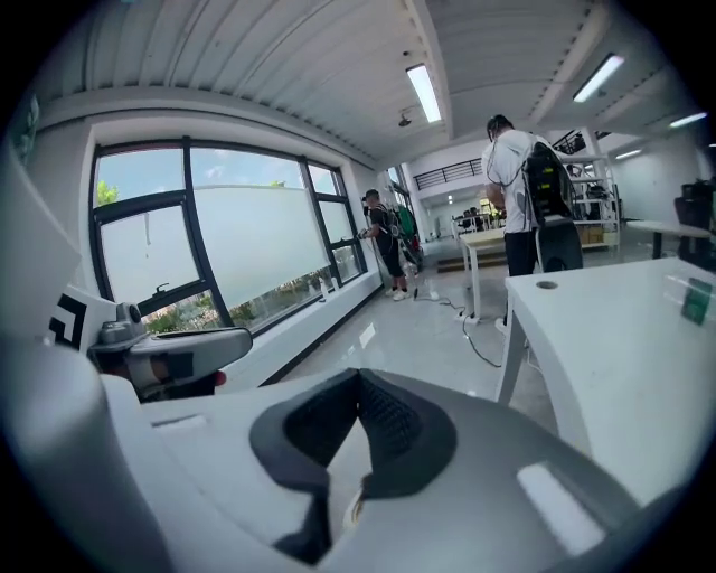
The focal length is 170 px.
estimated depth of the surface at [342, 329] (m) ... 2.10
range the surface at [281, 238] to the surface at [470, 356] (m) ... 2.30
farther from viewpoint the surface at [395, 323] vs the surface at [401, 153] ... surface at [401, 153]
depth of the surface at [383, 303] (m) ... 2.56
farther one between the surface at [415, 338] and the surface at [281, 238] ... surface at [281, 238]
the surface at [470, 356] camera range (m) ... 1.07
